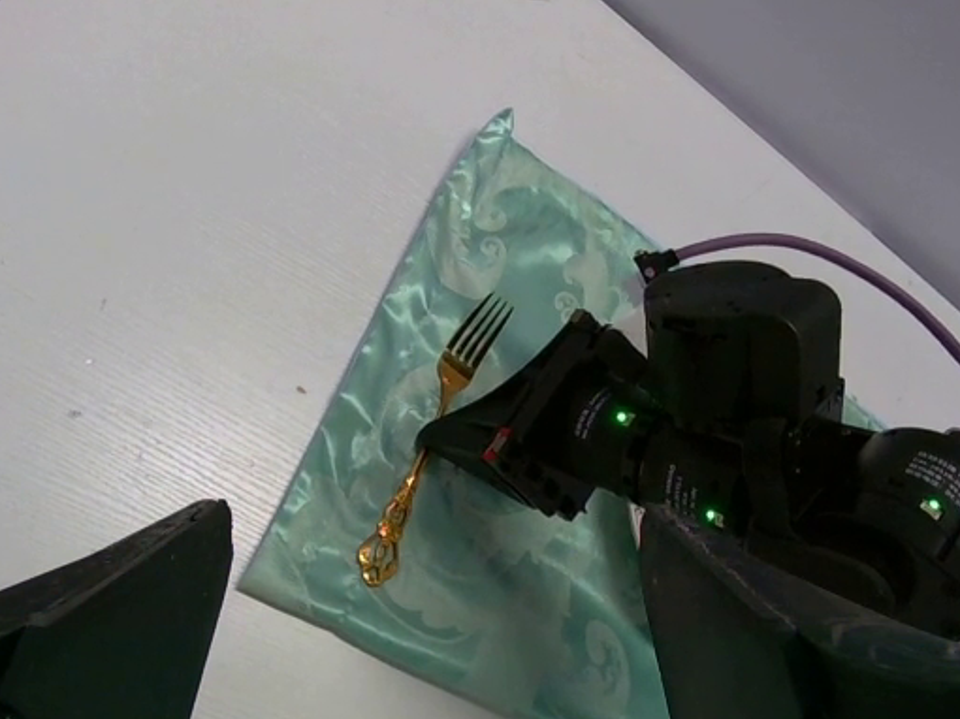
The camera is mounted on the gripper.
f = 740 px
Relative to the gripper, the gold fork located at (469,343) is on the right.
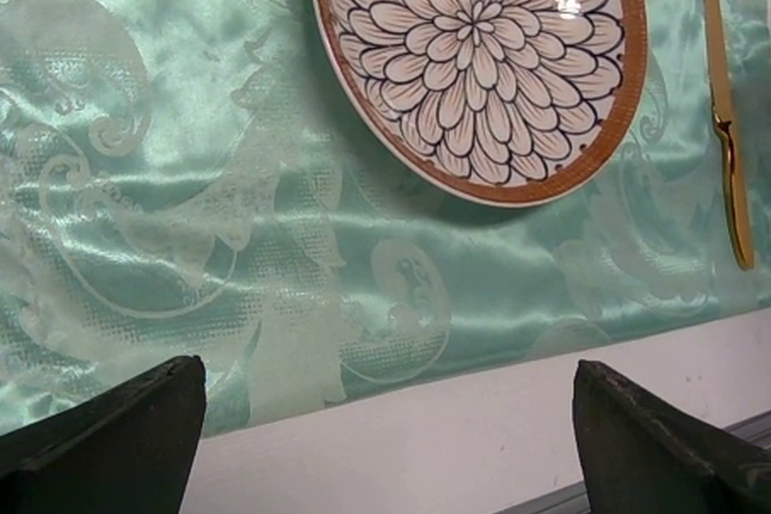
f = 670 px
Relative to the gripper, the cloth located at (133,174) is on the left.
